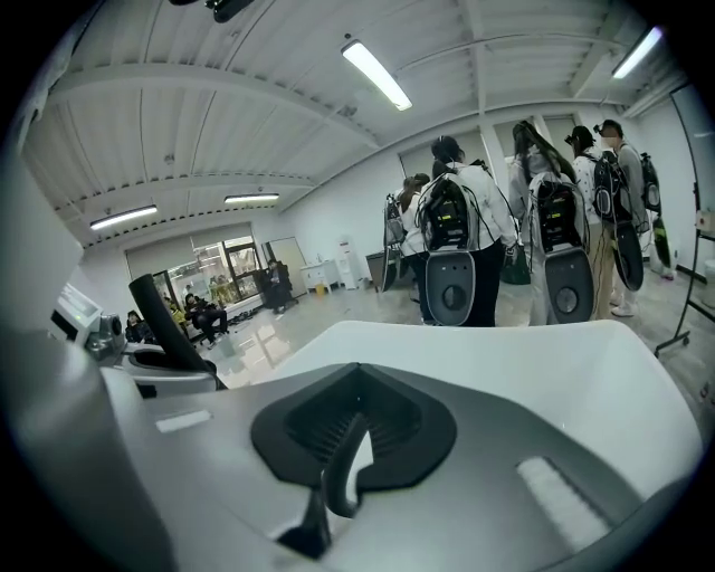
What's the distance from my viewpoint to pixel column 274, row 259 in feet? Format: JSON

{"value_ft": 12.6}

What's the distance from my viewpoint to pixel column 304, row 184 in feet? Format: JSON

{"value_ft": 11.2}

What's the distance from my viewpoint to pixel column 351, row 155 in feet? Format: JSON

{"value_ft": 9.6}

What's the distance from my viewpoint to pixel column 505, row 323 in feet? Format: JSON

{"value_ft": 4.2}

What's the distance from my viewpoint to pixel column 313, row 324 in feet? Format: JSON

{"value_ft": 8.2}

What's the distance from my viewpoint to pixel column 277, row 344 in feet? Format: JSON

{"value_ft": 6.9}

